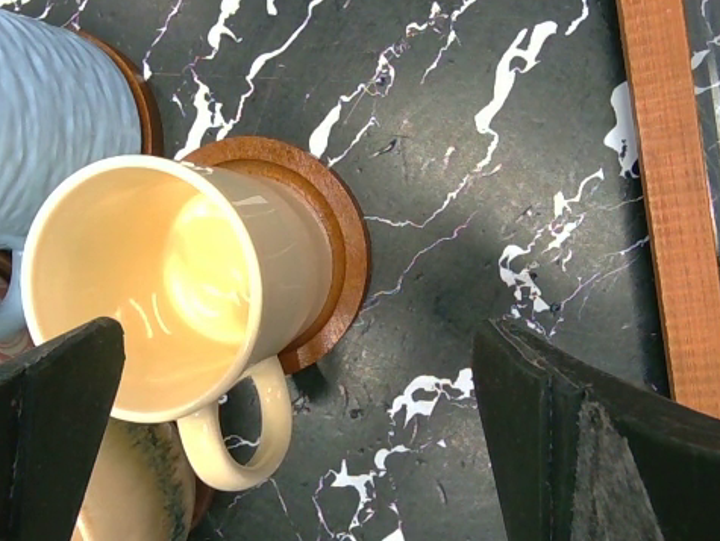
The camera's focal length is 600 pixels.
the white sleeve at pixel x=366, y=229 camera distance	no white sleeve in view
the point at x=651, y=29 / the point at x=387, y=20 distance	10.4 cm
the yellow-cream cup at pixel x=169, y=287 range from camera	21.9 cm
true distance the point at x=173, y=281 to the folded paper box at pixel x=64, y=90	not visible
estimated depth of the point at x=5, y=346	25.5 cm
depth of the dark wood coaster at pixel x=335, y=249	26.0 cm
